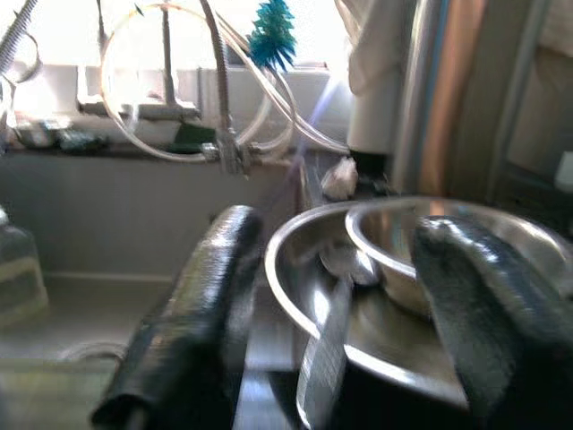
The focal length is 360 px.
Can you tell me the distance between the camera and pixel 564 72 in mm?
444

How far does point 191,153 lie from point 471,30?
0.409m

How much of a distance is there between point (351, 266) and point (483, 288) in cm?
16.2

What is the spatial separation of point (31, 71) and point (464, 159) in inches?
24.67

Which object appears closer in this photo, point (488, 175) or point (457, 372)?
point (457, 372)

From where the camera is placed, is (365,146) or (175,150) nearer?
(365,146)

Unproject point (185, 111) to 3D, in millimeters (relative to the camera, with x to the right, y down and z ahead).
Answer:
(-159, -154, 567)

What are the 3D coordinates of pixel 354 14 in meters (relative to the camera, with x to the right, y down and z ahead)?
(0.085, -0.241, 0.446)

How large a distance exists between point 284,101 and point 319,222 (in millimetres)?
298

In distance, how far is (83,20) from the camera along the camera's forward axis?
578 mm

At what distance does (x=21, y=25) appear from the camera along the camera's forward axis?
1.229 ft

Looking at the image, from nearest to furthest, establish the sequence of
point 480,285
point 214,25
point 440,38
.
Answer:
point 480,285, point 440,38, point 214,25

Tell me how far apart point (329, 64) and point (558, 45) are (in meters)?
0.291

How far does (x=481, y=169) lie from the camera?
365 mm

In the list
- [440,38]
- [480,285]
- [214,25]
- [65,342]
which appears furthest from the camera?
[65,342]

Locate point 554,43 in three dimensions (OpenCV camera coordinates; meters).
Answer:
(0.321, -0.198, 0.429)

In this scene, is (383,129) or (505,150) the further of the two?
(383,129)

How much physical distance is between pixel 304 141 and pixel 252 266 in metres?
0.484

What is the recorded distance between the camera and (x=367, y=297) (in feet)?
0.666

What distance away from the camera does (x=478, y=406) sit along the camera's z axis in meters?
0.067

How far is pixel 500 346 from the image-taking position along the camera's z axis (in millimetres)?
61

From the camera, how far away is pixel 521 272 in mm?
64

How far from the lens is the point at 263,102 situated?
56.9cm
